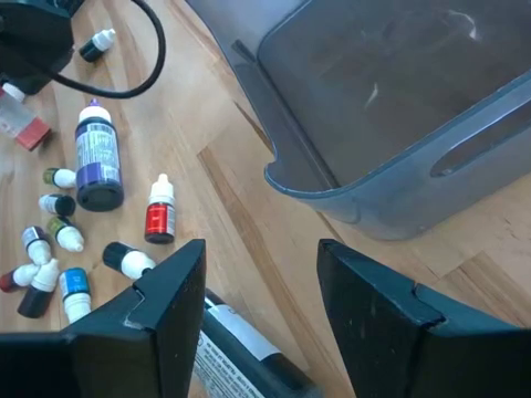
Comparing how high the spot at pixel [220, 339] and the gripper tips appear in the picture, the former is lower.
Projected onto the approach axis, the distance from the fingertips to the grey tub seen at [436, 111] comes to 79 mm.
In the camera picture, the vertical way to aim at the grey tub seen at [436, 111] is up.
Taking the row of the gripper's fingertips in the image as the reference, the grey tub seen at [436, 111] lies above it.
